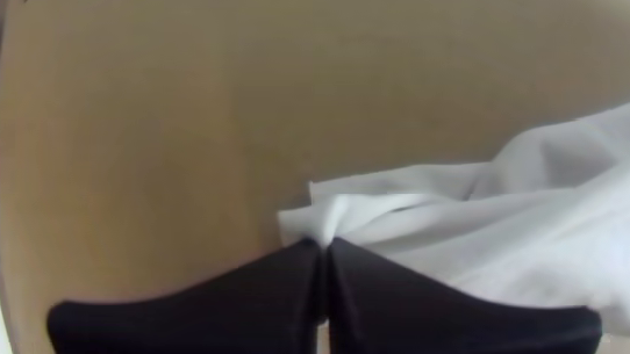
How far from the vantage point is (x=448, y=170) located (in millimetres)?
231

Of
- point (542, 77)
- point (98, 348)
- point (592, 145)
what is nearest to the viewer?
point (98, 348)

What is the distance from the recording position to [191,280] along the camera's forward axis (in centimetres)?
23.1

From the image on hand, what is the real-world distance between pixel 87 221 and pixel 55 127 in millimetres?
75

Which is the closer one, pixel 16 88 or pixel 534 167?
pixel 534 167

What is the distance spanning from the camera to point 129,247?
234 mm

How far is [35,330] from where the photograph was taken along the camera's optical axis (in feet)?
0.748

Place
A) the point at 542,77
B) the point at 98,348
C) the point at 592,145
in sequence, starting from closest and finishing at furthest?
the point at 98,348 → the point at 592,145 → the point at 542,77

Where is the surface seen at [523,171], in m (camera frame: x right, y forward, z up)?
(0.126, 0.220, 0.002)

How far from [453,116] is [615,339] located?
0.689 ft

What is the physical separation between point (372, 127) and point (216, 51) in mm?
112

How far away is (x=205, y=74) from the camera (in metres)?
0.246

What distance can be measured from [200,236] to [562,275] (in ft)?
0.724

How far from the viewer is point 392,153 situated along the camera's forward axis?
0.238 m

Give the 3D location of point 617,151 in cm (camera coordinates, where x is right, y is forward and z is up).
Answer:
(20.6, 21.6, 1.3)

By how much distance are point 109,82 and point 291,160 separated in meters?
0.140

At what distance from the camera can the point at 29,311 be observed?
22.9cm

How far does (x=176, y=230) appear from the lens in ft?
0.771

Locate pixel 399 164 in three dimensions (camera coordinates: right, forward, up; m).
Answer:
(0.050, 0.237, 0.007)

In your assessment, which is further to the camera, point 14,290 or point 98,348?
point 14,290

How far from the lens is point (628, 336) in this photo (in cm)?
21.3

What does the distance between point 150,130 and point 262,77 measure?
8.0 cm
